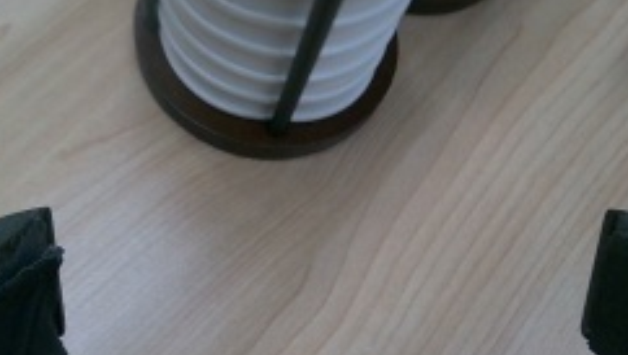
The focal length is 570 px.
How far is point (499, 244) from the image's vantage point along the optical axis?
0.226 metres

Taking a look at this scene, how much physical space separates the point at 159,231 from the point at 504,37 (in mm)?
180

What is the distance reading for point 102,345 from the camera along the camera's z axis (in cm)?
17.9

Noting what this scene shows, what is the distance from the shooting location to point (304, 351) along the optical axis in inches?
7.59

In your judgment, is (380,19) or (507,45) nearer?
(380,19)

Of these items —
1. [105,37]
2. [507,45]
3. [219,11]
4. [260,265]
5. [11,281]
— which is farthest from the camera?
[507,45]

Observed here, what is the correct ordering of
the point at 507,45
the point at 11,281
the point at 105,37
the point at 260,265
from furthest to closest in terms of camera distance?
1. the point at 507,45
2. the point at 105,37
3. the point at 260,265
4. the point at 11,281

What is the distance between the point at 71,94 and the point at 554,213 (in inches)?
7.80

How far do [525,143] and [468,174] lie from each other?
3.2cm

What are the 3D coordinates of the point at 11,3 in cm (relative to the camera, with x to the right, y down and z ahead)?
(-12.3, -7.1, 22.4)

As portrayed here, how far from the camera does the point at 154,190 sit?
20.5cm

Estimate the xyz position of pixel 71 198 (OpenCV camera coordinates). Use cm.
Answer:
(-8.8, 0.7, 19.7)

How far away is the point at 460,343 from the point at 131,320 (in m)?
0.118

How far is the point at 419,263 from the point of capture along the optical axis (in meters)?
0.215

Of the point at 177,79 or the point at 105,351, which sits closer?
the point at 105,351

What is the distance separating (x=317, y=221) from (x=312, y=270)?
0.019 m

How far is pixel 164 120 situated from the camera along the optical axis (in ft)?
0.714

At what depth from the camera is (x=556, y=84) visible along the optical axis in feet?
0.872

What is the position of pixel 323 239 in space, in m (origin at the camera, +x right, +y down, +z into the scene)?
(0.003, 0.024, 0.211)

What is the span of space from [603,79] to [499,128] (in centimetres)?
6.3

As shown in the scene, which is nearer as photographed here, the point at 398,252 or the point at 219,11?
the point at 219,11

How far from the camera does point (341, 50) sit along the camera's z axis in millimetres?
177

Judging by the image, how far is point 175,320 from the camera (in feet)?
0.614
